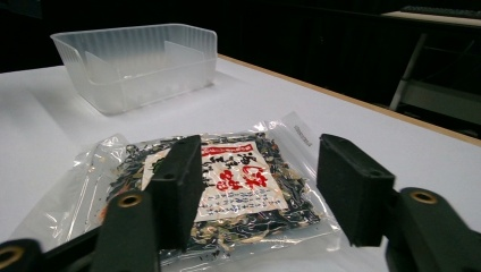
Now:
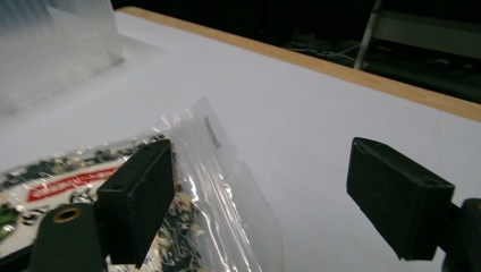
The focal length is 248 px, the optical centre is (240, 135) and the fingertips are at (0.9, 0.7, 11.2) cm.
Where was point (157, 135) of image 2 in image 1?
[260, 133]
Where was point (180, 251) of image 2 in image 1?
[300, 200]
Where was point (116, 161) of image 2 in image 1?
[234, 143]
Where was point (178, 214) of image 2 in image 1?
[292, 179]
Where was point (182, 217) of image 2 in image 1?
[293, 182]
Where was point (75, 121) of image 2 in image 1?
[187, 118]
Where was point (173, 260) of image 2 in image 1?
[295, 204]
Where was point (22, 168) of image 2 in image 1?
[168, 138]
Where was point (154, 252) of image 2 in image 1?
[281, 198]
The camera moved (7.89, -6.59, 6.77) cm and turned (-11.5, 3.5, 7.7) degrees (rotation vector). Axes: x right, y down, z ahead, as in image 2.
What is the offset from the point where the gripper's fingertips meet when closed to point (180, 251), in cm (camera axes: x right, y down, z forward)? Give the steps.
Same point in image 1: (300, 200)
Lens distortion: small
Corrected for the turn = (300, 200) rotated by (11.5, -3.5, -7.7) degrees = (287, 141)
Disparity in y = 141 - 251 = -110 px
Pixels from centre = 141 - 135 = 6 px
Depth = (focal length * move down - pixels from centre * move ahead) / disparity = (248 * (-6.59) - 6 * 6.77) / (-110) = (-1634.32 - 40.62) / (-110) = -1674.94 / (-110) = 15.2 cm
Right of the camera = (x - centre x) * depth / focal length = (180 - 240) * 15.2 / 248 = -3.7 cm
Down from the camera = (y - centre y) * depth / focal length = (251 - 135) * 15.2 / 248 = 7.1 cm
From the fingertips = (right, down, depth) - fingertips = (-3.7, 7.1, 15.2) - (0.9, 0.7, 11.2) = (-4.6, 6.4, 4.0) cm
Would the fingertips close on that exact spot? no
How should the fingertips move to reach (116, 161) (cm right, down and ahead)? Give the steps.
Same point in image 1: (234, 143)
Lens distortion: small
Corrected for the turn = (234, 143) rotated by (11.5, -3.5, -7.7) degrees = (216, 95)
Disparity in x = 216 - 116 = 100 px
Pixels from centre = 216 - 240 = -24 px
Depth = (focal length * move right - pixels from centre * move ahead) / disparity = (248 * 7.89 - (-24) * 6.77) / 100 = (1956.72 - (-162.48)) / 100 = 2119.2 / 100 = 21.2 cm
Right of the camera = (x - centre x) * depth / focal length = (116 - 240) * 21.2 / 248 = -10.6 cm
Down from the camera = (y - centre y) * depth / focal length = (161 - 135) * 21.2 / 248 = 2.2 cm
From the fingertips = (right, down, depth) - fingertips = (-10.6, 2.2, 21.2) - (0.9, 0.7, 11.2) = (-11.5, 1.5, 10.0) cm
Would the fingertips close on that exact spot? no
